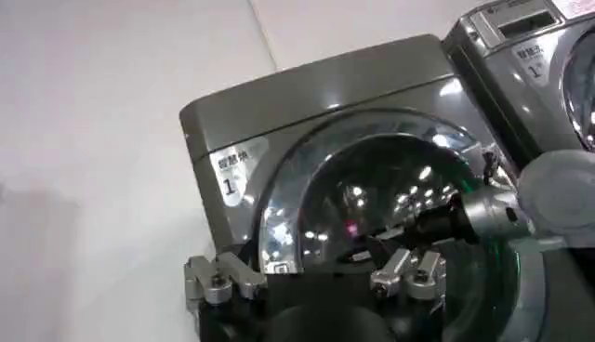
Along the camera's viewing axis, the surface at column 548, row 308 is 58.4 centimeters out.
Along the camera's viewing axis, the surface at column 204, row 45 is 161.9 centimeters out.
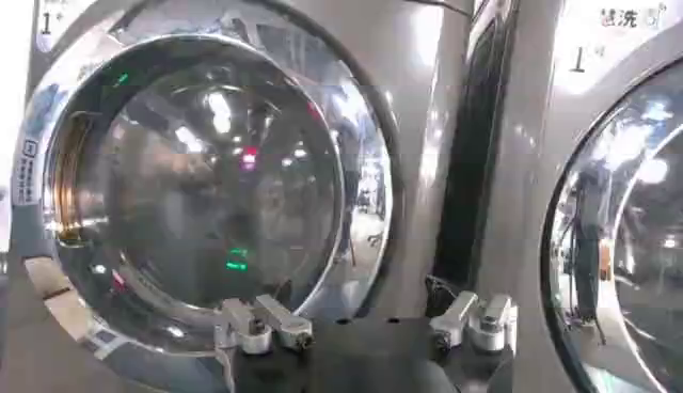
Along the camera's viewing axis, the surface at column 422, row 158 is 50.0 centimeters out.
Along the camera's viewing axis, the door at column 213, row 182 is 55.2 centimeters out.
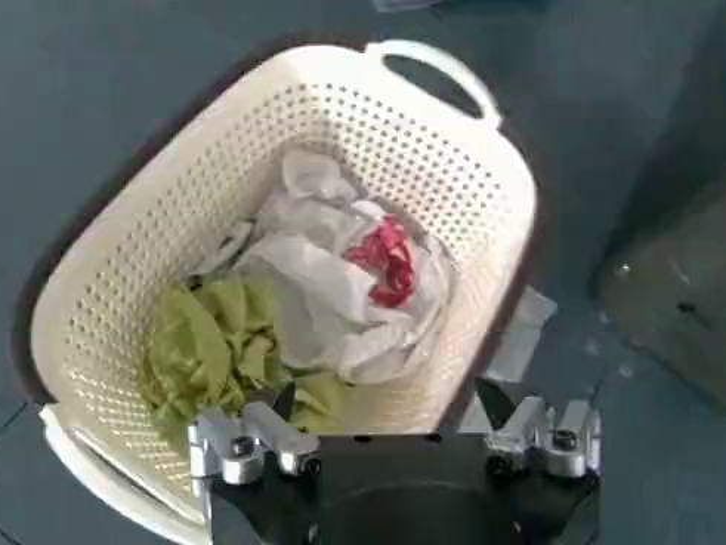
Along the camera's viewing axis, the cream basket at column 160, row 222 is 43.6 centimeters out.
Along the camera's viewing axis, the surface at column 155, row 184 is 40.8 centimeters out.
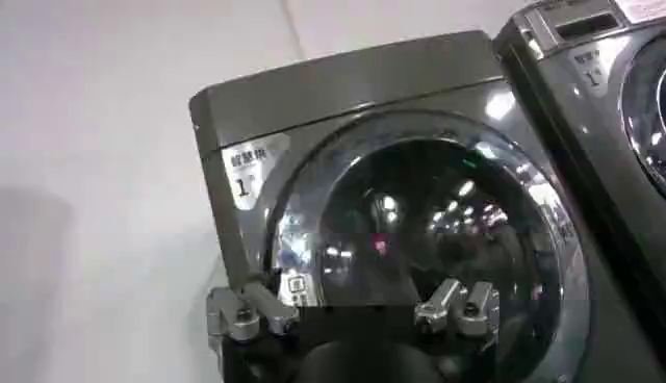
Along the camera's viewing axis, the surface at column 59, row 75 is 142.1 centimeters out.
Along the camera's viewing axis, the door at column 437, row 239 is 64.7 centimeters out.
